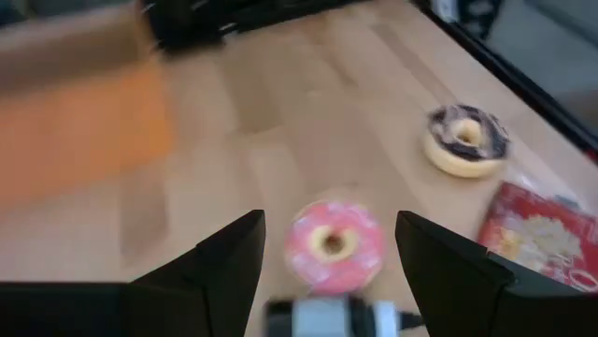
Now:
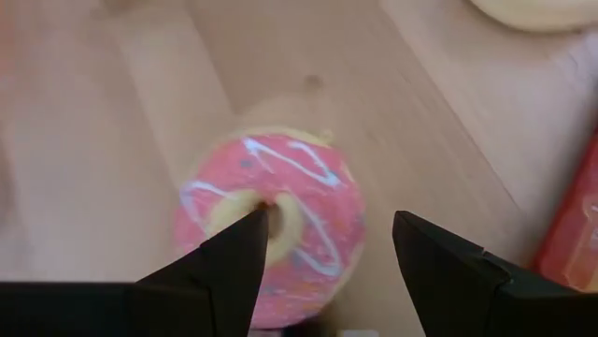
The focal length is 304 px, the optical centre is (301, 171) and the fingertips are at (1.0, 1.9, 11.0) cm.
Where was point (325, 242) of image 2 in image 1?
[368, 254]
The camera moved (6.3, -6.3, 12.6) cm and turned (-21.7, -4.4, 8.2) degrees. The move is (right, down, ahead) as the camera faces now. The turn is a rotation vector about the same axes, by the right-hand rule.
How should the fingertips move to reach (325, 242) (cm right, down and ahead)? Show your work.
Match in image 1: (368, 254)
Lens distortion: small
With the camera's turn undone = (368, 254) rotated by (21.7, 4.4, -8.2) degrees = (394, 126)
Disparity in y = 126 - 242 = -116 px
Pixels from centre = 126 - 171 = -45 px
Depth = (focal length · move down - pixels from centre · move ahead) / disparity = (304 · (-6.3) - (-45) · 12.6) / (-116) = (-1915.2 - (-567)) / (-116) = -1348.2 / (-116) = 11.6 cm
Right of the camera = (x - centre x) · depth / focal length = (325 - 301) · 11.6 / 304 = 0.9 cm
Down from the camera = (y - centre y) · depth / focal length = (242 - 171) · 11.6 / 304 = 2.7 cm
From the fingertips = (right, down, depth) - fingertips = (0.9, 2.7, 11.6) - (1.0, 1.9, 11.0) = (-0.1, 0.8, 0.6) cm
Between the fingers? yes
